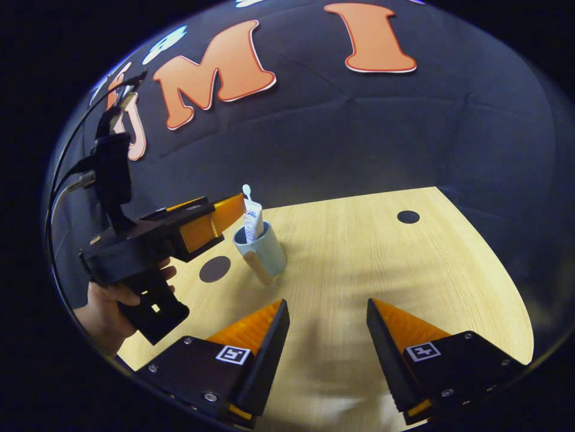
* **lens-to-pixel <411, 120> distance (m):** 0.321
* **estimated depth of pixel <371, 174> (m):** 0.448
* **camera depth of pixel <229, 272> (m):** 0.402
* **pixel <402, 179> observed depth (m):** 0.430
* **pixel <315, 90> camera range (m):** 0.337
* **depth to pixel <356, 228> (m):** 0.392
